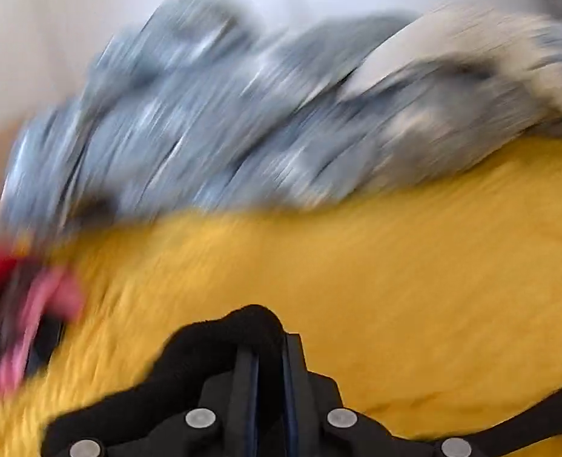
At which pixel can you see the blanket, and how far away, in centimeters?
(461, 284), 32.5 centimeters

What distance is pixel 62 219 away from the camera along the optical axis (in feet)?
1.963

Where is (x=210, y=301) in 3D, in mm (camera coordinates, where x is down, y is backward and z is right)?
(86, -429, -83)

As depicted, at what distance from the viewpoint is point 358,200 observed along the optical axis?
512mm

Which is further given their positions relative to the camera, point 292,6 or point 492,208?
point 292,6

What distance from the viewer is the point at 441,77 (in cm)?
46.0

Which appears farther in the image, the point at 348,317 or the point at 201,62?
the point at 201,62

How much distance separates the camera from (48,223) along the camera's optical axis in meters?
0.597

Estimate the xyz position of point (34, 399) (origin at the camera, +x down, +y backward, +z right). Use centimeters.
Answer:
(20.7, -35.0, -30.4)

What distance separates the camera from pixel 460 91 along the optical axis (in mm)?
443

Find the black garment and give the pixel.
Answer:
(243,323)

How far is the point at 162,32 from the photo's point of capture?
1.772 ft

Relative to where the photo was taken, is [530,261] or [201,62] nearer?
[530,261]

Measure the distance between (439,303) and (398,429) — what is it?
131 millimetres

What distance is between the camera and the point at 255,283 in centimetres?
43.4

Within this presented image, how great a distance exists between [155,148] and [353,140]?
0.289 meters

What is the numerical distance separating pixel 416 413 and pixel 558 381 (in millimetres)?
115

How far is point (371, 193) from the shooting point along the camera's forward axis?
0.516 metres

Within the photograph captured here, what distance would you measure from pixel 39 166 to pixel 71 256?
0.217 m
